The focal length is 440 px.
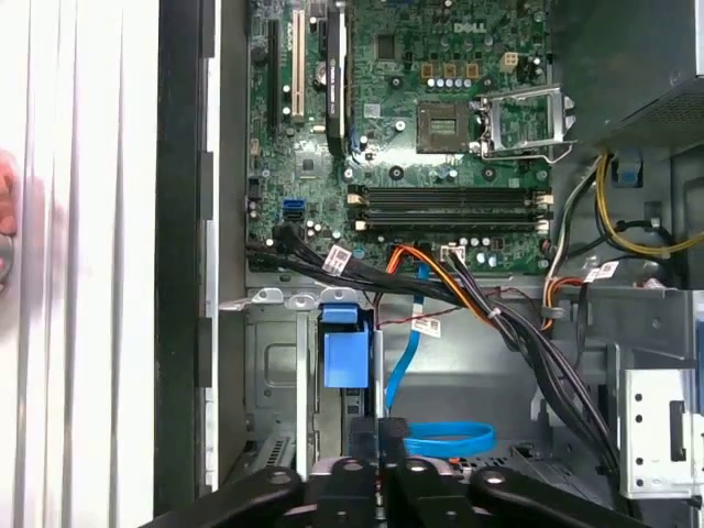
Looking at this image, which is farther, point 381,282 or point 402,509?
point 381,282

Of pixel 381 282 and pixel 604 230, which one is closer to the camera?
pixel 381 282

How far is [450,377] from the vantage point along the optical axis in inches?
14.75

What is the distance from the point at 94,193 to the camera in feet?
1.24

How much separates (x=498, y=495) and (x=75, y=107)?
1.446 feet

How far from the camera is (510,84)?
1.184ft

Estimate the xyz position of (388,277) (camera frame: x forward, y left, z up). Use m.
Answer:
(0.291, -0.026, -0.005)

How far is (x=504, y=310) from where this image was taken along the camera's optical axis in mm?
304

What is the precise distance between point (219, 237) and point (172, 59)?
8.4cm

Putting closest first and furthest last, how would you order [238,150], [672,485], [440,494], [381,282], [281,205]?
[440,494] < [672,485] < [381,282] < [238,150] < [281,205]

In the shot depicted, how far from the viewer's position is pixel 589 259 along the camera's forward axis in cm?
36.5

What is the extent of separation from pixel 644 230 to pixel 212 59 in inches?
14.16

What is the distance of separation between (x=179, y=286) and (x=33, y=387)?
0.28 metres

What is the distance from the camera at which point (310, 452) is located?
0.713 ft

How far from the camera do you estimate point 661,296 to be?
8.87 inches

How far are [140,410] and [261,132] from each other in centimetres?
25.8

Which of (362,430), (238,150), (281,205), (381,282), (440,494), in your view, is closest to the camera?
(440,494)

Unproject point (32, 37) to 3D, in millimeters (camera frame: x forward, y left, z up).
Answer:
(384, 283, 207)

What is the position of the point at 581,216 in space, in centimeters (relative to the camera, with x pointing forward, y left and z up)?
(36.8, -19.7, 4.6)

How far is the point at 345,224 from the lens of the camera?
35.7 centimetres

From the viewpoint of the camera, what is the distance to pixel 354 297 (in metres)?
0.21

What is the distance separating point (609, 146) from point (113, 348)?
0.44 metres

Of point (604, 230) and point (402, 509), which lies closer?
point (402, 509)
